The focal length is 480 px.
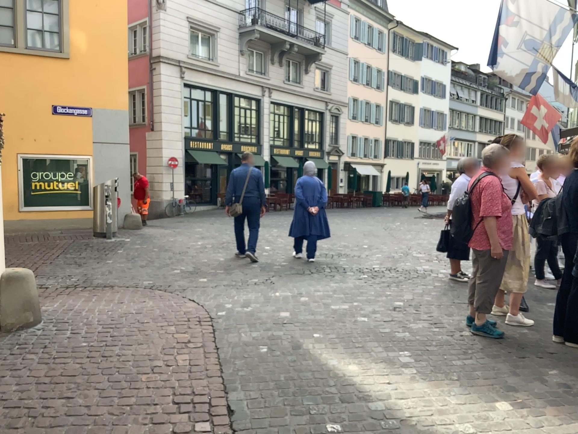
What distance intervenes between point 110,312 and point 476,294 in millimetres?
3299

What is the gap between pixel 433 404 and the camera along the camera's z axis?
2809 millimetres

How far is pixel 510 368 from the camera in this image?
130 inches

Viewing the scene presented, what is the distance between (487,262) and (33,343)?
364cm

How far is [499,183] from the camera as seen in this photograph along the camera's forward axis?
12.7 feet

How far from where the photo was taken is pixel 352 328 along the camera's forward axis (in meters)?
4.18

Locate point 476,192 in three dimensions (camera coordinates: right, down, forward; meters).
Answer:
(1.57, -0.20, 3.95)

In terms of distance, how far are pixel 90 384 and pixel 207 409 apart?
0.83m

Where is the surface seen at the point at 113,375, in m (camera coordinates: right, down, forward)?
(-1.14, 1.05, 3.23)

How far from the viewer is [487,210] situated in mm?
3861

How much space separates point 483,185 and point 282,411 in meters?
2.36

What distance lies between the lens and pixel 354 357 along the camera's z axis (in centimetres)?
354

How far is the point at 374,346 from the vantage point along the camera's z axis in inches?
148

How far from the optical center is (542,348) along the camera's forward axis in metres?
3.67

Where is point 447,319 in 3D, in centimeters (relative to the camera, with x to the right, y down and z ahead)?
(146, 91, 435)

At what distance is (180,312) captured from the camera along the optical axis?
4.67 m
